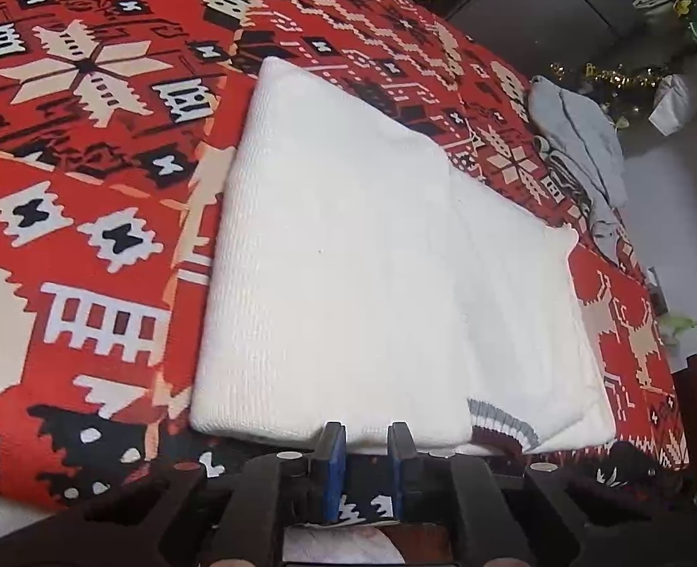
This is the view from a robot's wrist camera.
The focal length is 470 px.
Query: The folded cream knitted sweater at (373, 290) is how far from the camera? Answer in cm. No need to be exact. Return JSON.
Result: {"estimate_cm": 22}
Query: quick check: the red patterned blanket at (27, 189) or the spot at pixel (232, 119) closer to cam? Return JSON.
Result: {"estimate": "red patterned blanket at (27, 189)"}
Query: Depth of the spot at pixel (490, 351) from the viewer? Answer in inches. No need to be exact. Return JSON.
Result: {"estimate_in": 10}
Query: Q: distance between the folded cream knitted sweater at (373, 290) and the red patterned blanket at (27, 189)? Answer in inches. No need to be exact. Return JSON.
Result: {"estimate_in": 7}
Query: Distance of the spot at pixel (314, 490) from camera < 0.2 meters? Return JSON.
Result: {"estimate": true}
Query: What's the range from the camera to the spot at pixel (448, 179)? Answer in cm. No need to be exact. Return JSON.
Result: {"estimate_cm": 29}
